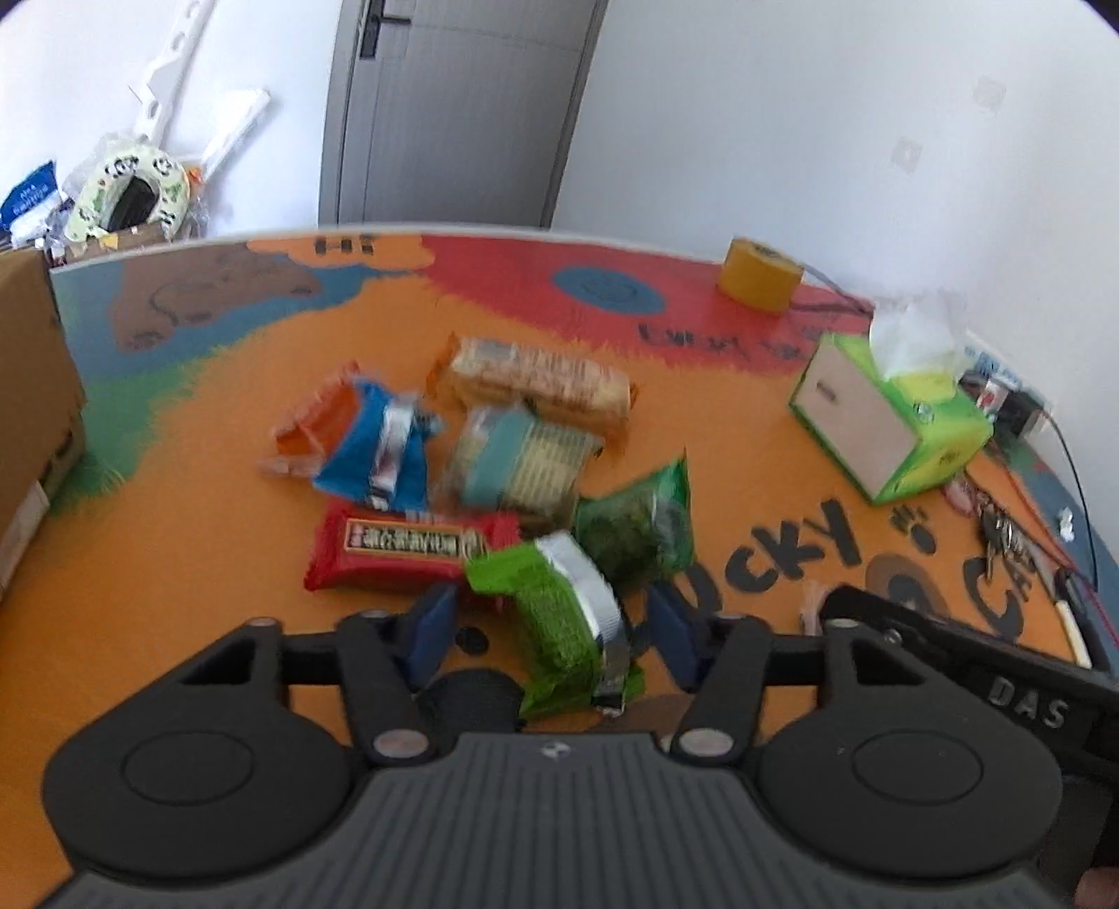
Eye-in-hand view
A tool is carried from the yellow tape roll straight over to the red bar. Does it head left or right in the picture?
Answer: left
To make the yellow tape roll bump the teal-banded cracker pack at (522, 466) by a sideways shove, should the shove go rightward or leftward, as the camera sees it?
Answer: leftward
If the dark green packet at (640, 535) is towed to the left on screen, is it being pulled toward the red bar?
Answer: yes
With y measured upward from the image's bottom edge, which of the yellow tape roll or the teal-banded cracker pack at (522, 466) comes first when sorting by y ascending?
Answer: the teal-banded cracker pack
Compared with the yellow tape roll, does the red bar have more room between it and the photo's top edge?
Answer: yes
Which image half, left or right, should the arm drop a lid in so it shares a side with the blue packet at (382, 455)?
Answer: left
